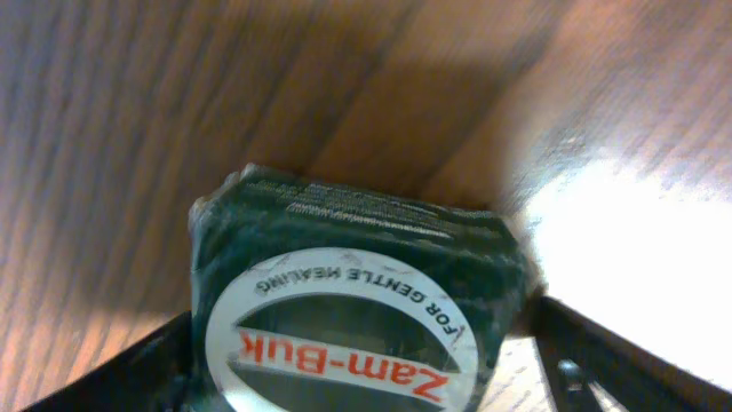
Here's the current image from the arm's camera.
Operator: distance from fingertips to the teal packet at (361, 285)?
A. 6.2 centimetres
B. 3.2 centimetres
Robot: B
